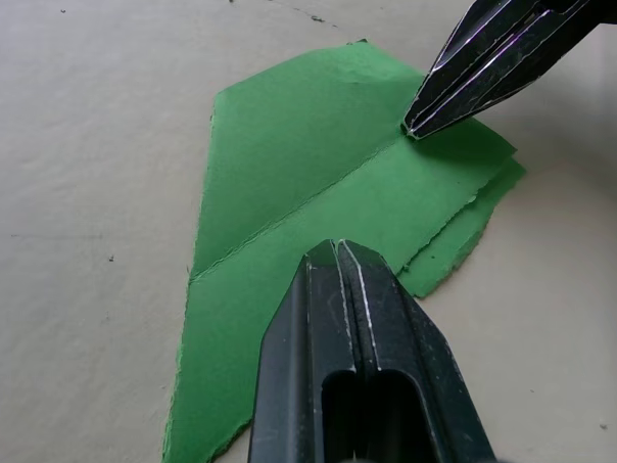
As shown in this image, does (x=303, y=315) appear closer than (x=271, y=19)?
Yes

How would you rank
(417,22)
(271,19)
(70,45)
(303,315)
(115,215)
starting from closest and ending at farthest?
(303,315)
(115,215)
(70,45)
(271,19)
(417,22)

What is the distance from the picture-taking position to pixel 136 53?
0.398 ft

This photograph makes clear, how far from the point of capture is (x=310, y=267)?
8.1 centimetres

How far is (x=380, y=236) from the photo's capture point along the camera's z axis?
112 millimetres

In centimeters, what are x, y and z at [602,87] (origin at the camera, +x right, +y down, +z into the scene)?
(14.1, -6.9, 19.1)

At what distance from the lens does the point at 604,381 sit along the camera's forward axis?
11.2 cm

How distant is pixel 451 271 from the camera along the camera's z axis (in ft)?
0.38

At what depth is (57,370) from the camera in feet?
0.26

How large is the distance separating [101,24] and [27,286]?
87mm

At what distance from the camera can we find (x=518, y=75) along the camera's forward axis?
122mm

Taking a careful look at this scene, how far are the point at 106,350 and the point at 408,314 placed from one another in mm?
60

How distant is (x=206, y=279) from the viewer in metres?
0.10

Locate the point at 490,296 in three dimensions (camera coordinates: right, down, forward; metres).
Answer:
(0.052, 0.019, 0.115)

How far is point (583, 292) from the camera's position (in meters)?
0.12

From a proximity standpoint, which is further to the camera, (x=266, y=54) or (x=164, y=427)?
(x=266, y=54)

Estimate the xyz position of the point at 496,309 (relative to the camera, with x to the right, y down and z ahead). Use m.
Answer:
(0.053, 0.022, 0.113)

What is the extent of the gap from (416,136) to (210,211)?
73 mm

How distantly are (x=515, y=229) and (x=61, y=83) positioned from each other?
143 mm

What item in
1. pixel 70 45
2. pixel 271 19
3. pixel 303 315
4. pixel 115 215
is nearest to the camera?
pixel 303 315

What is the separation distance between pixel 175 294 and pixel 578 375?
11.0cm

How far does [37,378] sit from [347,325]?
61 millimetres
